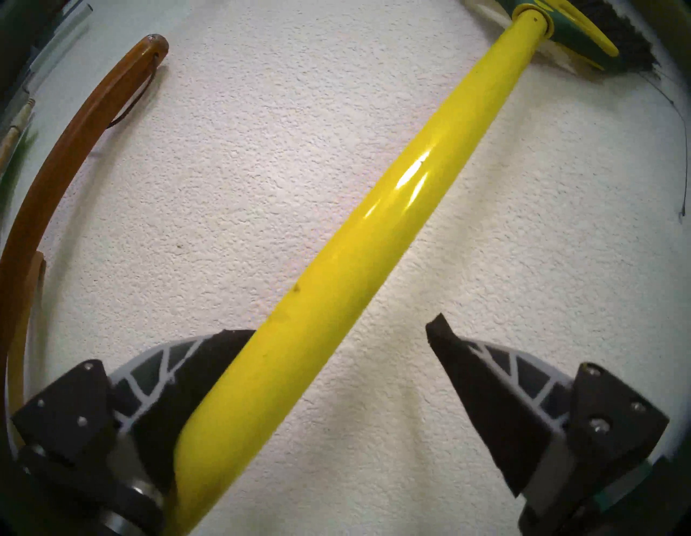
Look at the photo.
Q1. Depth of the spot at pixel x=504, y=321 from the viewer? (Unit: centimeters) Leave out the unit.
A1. 14.1

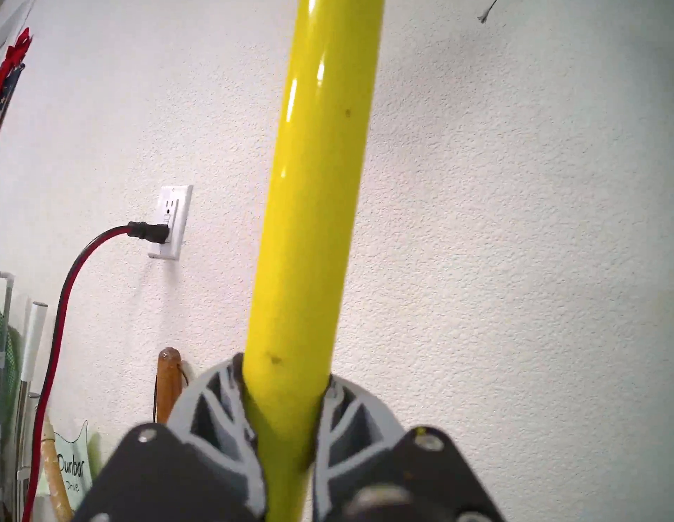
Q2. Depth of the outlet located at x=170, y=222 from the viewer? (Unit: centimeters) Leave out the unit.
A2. 46.9

